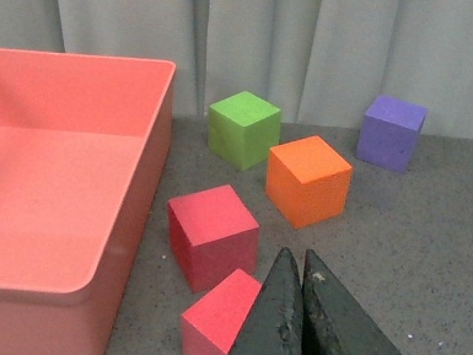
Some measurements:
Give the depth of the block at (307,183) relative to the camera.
It's about 45.8 centimeters away.

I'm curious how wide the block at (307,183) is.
Approximately 9.5 centimeters.

